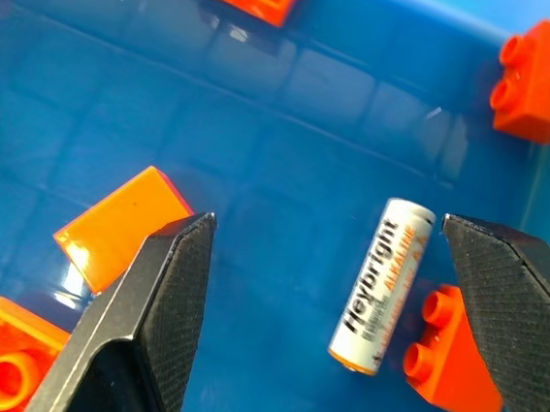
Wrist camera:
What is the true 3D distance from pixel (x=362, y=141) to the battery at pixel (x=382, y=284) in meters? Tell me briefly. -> approx 0.049 m
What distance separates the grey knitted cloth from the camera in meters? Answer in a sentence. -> The camera can't see the grey knitted cloth from here.
